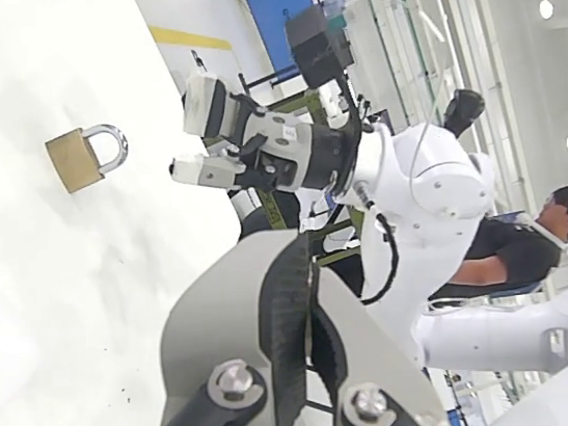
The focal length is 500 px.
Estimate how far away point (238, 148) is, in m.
0.411
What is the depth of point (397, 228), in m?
0.457
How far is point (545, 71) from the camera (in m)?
5.143
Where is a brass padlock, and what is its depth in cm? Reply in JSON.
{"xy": [73, 154], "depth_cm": 40.1}
